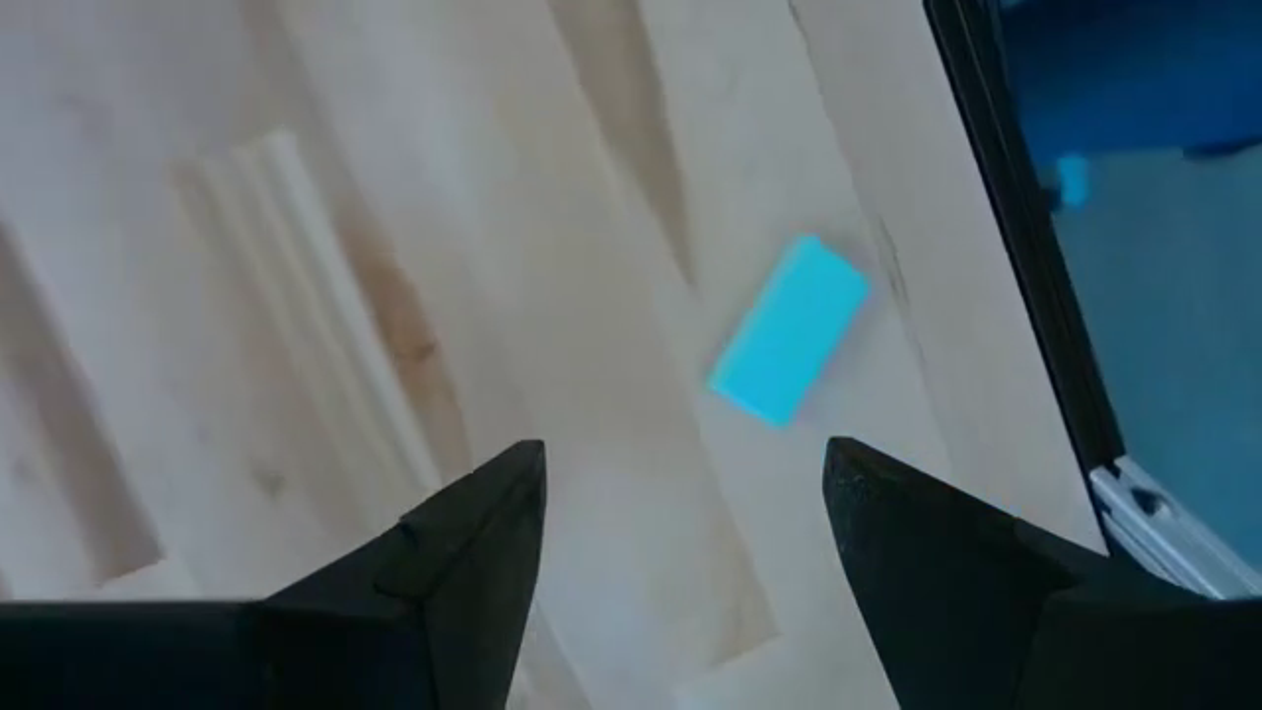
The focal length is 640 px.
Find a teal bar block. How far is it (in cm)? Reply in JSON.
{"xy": [789, 328], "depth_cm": 22.0}
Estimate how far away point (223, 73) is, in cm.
20.0
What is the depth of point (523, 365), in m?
0.220
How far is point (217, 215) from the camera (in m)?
0.201
